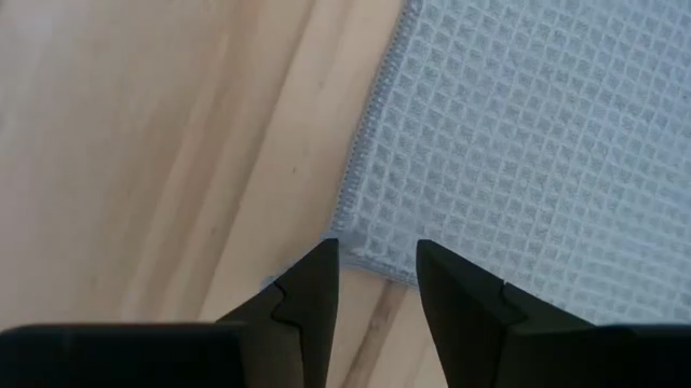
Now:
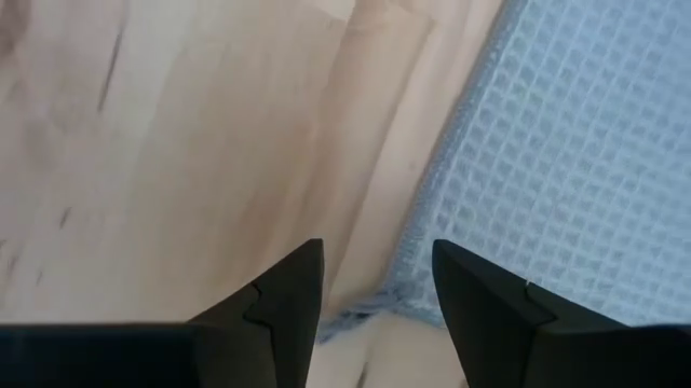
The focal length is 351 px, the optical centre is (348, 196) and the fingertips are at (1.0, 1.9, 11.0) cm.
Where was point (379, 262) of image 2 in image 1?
[319, 209]
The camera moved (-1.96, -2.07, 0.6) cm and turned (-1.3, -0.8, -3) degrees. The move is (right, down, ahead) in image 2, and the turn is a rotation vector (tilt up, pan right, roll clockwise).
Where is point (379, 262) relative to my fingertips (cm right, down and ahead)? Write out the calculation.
Same point in image 1: (319, 209)
Lens distortion: small
Corrected for the turn = (319, 209) rotated by (1.3, 0.8, 3) degrees = (324, 200)
Parallax in y = 200 - 262 = -62 px
Pixels from centre = 200 - 196 = 4 px
Depth = (focal length * move down - pixels from centre * move ahead) / parallax = (351 * (-2.07) - 4 * 0.6) / (-62) = (-726.57 - 2.4) / (-62) = -728.97 / (-62) = 11.8 cm
Right of the camera = (x - centre x) * depth / focal length = (379 - 348) * 11.8 / 351 = 1.0 cm
Down from the camera = (y - centre y) * depth / focal length = (262 - 196) * 11.8 / 351 = 2.2 cm
From the fingertips = (right, down, depth) - fingertips = (1.0, 2.2, 11.8) - (1.0, 1.9, 11.0) = (0.0, 0.3, 0.8) cm
Between the fingers? maybe
